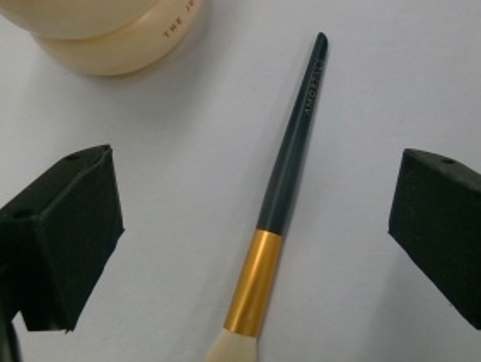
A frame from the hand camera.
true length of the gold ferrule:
4.5 centimeters
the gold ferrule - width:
1.4 centimeters
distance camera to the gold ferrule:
16.2 centimeters
